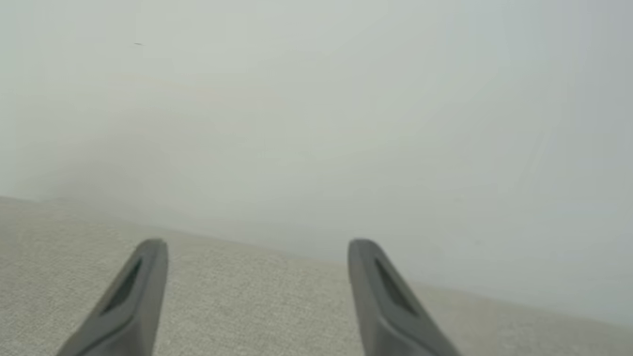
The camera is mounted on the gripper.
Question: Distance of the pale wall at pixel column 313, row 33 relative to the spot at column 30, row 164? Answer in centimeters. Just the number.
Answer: 52.8

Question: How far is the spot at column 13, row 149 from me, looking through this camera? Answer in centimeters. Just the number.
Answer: 70.9

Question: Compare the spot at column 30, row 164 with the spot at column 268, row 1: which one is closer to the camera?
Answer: spot at column 268, row 1

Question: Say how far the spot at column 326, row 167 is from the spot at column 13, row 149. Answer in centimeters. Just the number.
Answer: 54.1

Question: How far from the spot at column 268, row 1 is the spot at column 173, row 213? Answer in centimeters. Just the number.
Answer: 31.3

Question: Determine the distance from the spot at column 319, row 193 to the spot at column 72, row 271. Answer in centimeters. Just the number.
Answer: 29.1

